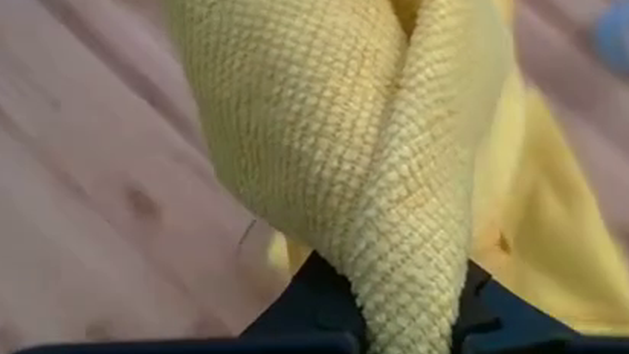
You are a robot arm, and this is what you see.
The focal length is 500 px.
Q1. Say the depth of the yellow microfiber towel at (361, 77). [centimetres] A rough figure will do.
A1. 9

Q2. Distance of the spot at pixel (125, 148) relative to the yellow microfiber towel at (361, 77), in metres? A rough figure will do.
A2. 0.37

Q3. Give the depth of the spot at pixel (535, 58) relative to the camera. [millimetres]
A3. 384

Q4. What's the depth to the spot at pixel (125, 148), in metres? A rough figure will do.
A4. 0.42

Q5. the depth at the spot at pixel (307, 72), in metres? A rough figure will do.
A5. 0.09

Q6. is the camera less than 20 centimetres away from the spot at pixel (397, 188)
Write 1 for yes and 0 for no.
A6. 1

